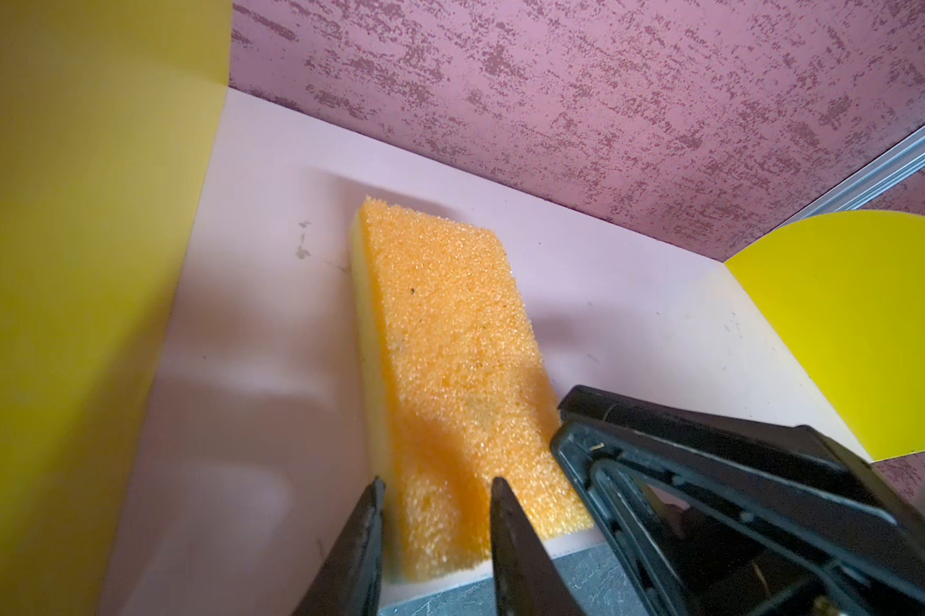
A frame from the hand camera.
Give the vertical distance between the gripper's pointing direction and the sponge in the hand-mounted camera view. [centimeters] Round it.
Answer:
up: 1 centimetre
